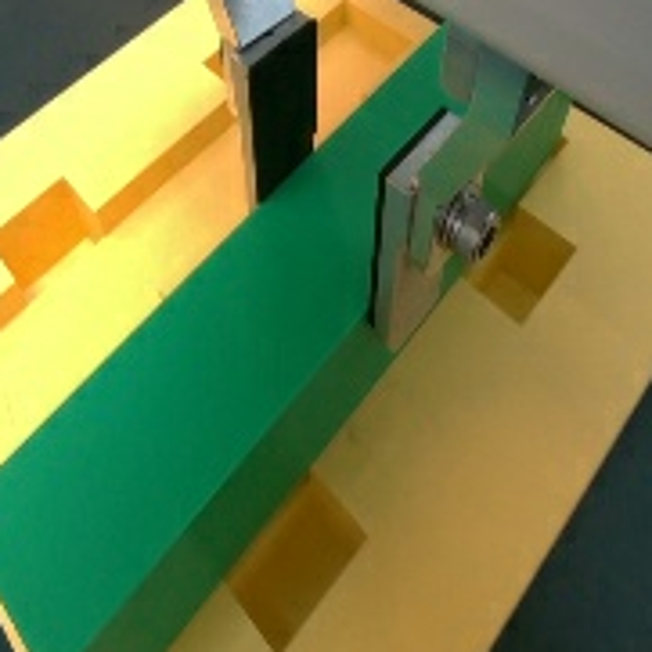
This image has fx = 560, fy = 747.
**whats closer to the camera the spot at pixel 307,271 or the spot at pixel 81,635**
Should be the spot at pixel 81,635.

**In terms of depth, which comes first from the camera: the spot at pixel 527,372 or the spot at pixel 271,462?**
The nearer one is the spot at pixel 271,462.

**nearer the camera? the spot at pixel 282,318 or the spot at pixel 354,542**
Closer: the spot at pixel 282,318

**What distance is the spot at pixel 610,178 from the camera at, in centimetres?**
20.0 cm or so.

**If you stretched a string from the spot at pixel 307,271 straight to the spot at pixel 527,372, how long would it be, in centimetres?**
My estimate is 7.2 cm.

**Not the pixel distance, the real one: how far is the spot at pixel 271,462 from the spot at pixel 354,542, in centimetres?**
Roughly 4.3 cm in a straight line.

